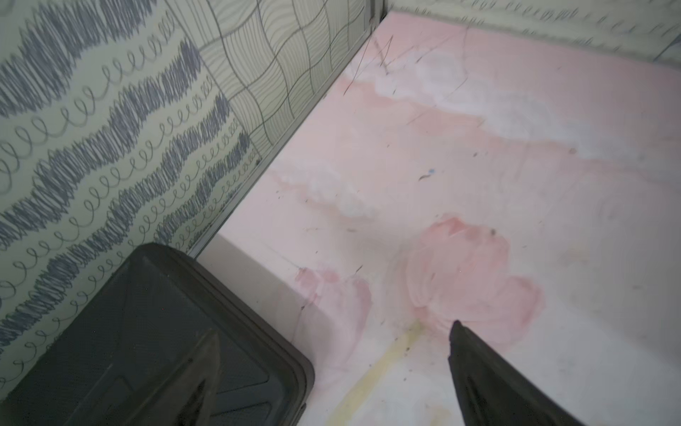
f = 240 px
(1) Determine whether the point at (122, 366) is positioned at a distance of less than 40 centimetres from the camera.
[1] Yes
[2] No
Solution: 1
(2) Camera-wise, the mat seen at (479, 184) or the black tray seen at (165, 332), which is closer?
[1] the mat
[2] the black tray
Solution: 2
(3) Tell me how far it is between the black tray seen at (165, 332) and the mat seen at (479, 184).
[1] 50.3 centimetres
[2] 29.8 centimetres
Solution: 2
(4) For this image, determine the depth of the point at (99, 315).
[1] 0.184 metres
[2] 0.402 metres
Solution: 1
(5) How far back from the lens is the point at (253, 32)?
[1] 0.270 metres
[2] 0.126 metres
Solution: 1
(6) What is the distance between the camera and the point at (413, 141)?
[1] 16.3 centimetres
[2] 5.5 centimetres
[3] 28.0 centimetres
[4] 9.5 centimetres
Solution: 3
